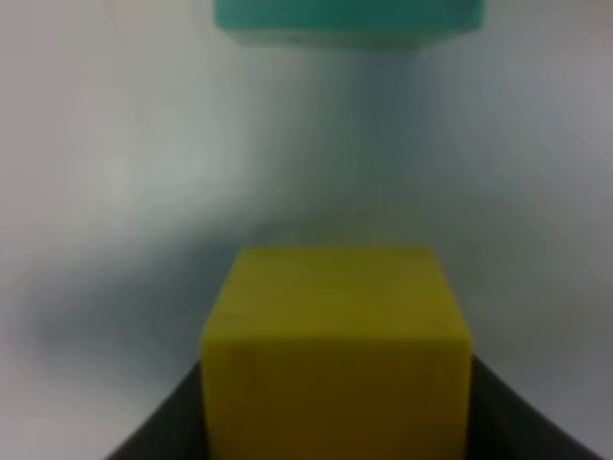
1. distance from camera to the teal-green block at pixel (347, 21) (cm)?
The camera is 8.8 centimetres from the teal-green block at pixel (347, 21).
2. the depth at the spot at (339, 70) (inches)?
4.7 inches from the camera.
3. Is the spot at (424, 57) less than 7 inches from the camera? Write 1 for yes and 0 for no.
1
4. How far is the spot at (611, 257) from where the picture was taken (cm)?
12.7 centimetres.
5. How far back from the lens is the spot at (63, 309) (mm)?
It's 132 millimetres away.
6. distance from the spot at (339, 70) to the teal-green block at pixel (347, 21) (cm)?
It's about 3.2 centimetres.
